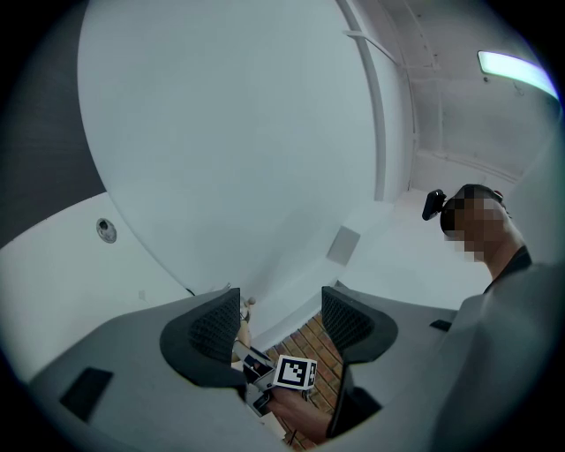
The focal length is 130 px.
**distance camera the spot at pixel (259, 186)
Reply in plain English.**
The estimated depth of the spot at pixel (259, 186) from the camera is 0.450 m.

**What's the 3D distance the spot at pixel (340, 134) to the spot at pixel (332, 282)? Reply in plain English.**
A string stretched from the spot at pixel (340, 134) to the spot at pixel (332, 282) would measure 0.803 m.

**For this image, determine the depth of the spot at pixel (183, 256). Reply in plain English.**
Relative to the camera, the spot at pixel (183, 256) sits at a depth of 0.388 m.

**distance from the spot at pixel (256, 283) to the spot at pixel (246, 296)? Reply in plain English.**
The distance separating the spot at pixel (256, 283) and the spot at pixel (246, 296) is roughly 0.087 m.

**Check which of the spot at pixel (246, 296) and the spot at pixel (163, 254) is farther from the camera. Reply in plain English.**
Looking at the spot at pixel (246, 296) and the spot at pixel (163, 254), the one further back is the spot at pixel (246, 296).

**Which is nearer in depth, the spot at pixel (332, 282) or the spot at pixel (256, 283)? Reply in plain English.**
Of the spot at pixel (256, 283) and the spot at pixel (332, 282), the one nearer the lens is the spot at pixel (256, 283).

